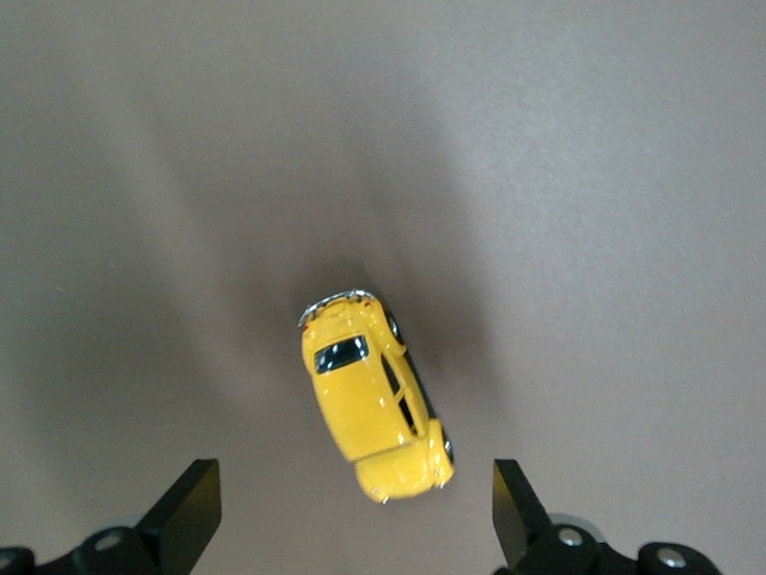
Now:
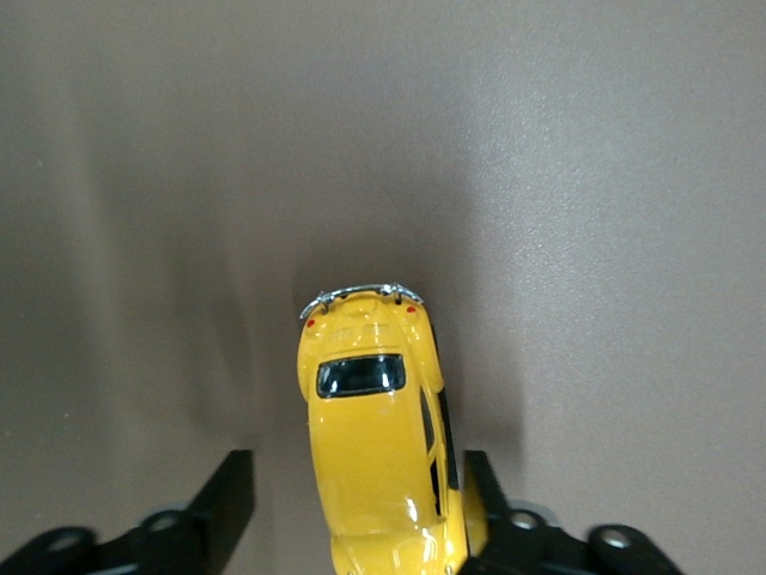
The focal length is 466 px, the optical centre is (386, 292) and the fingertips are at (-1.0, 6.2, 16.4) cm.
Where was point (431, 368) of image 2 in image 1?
[387, 339]
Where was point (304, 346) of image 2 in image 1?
[304, 344]
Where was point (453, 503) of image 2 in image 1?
[432, 424]
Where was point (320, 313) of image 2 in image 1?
[311, 320]
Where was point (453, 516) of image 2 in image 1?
[433, 433]
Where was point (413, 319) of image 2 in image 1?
[369, 310]
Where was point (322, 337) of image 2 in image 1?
[314, 335]
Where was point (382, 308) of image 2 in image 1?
[348, 307]
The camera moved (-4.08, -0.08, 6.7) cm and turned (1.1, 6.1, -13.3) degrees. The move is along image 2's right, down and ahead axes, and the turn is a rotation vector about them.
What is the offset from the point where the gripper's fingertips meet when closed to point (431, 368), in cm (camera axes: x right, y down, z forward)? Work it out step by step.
Match in image 1: (387, 339)
Lens distortion: small
Without the rotation = (387, 339) rotated by (-1.1, -6.1, 13.3) degrees = (326, 342)
Parallax in x = 326 - 431 = -105 px
Pixels from centre = 326 - 386 = -60 px
Depth = (focal length × move right - pixels from centre × move ahead) / parallax = (466 × (-4.08) - (-60) × 6.7) / (-105) = (-1901.28 - (-402)) / (-105) = -1499.28 / (-105) = 14.3 cm
Right of the camera = (x - centre x) × depth / focal length = (431 - 386) × 14.3 / 466 = 1.4 cm
Down from the camera = (y - centre y) × depth / focal length = (368 - 292) × 14.3 / 466 = 2.3 cm
Offset = (right, down, depth) - fingertips = (1.4, 2.3, 14.3) - (-1.0, 6.2, 16.4) = (2.4, -3.9, -2.1) cm
If I closed now, would that point be between the fingertips? no
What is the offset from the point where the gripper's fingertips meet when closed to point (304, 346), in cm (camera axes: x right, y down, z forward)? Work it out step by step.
Match in image 1: (304, 344)
Lens distortion: small
Without the rotation = (304, 344) rotated by (-1.1, -6.1, 13.3) degrees = (241, 328)
Parallax in x = 241 - 304 = -63 px
Pixels from centre = 241 - 386 = -145 px
Depth = (focal length × move right - pixels from centre × move ahead) / parallax = (466 × (-4.08) - (-145) × 6.7) / (-63) = (-1901.28 - (-971.5)) / (-63) = -929.78 / (-63) = 14.8 cm
Right of the camera = (x - centre x) × depth / focal length = (304 - 386) × 14.8 / 466 = -2.6 cm
Down from the camera = (y - centre y) × depth / focal length = (346 - 292) × 14.8 / 466 = 1.7 cm
Offset = (right, down, depth) - fingertips = (-2.6, 1.7, 14.8) - (-1.0, 6.2, 16.4) = (-1.6, -4.5, -1.6) cm
If I closed now, would that point be between the fingertips? no
